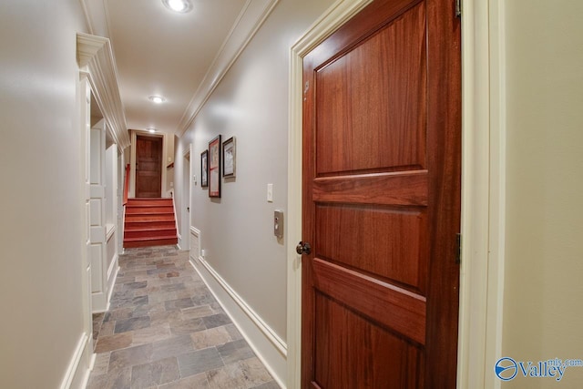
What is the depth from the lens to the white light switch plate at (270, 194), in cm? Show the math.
Edges: (270, 183), (269, 202)
Real size across the line of sight ≈ 13.1 cm
Size in pixels = √((270 - 269)² + (202 - 183)²) = 19 px
Focal length ≈ 240 px
Distance from the camera = focal length · real size / size in pixels = 240 · 13.1 / 19 = 165.5 cm
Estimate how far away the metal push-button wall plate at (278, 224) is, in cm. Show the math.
Edges: (278, 210), (278, 239)
Real size across the line of sight ≈ 18.6 cm
Size in pixels = 239 - 210 = 29 px
Distance from the camera = focal length · real size / size in pixels = 240 · 18.6 / 29 = 153.9 cm
